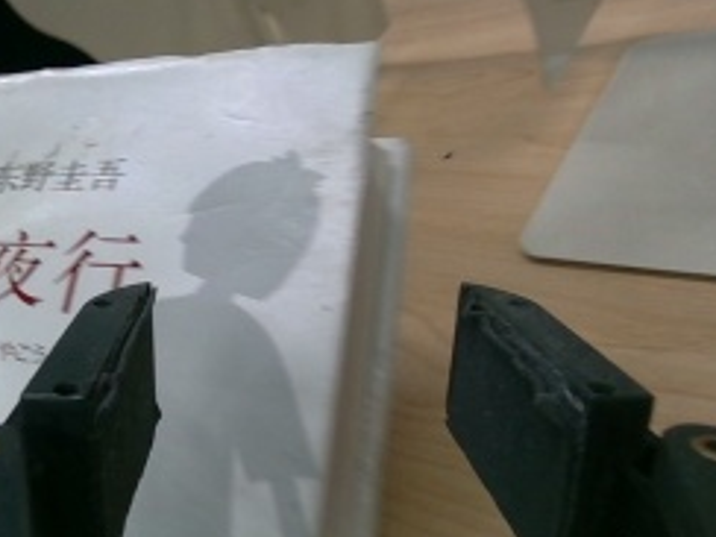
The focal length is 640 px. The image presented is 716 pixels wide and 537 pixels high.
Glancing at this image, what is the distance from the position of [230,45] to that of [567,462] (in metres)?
0.369

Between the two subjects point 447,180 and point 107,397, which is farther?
point 447,180

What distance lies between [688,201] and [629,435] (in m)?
0.164

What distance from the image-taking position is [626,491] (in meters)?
0.075

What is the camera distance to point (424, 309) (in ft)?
0.744

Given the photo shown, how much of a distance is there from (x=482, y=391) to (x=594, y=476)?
0.022 metres

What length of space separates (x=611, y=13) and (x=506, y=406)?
284mm

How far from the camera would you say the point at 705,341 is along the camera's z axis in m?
0.183

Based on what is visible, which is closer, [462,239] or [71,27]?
[462,239]

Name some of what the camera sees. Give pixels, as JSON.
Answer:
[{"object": "cover", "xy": [218, 233]}]

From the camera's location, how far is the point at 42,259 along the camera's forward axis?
0.500 ft

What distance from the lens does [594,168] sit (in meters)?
0.243

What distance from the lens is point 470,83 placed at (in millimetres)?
324

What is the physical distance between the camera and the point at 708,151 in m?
0.229

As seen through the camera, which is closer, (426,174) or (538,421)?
(538,421)

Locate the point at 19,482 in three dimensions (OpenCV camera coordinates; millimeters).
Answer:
(-33, 21, 57)

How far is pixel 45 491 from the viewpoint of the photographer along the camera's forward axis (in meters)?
0.067

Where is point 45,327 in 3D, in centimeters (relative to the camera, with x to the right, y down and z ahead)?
(-7.5, 1.4, 14.4)
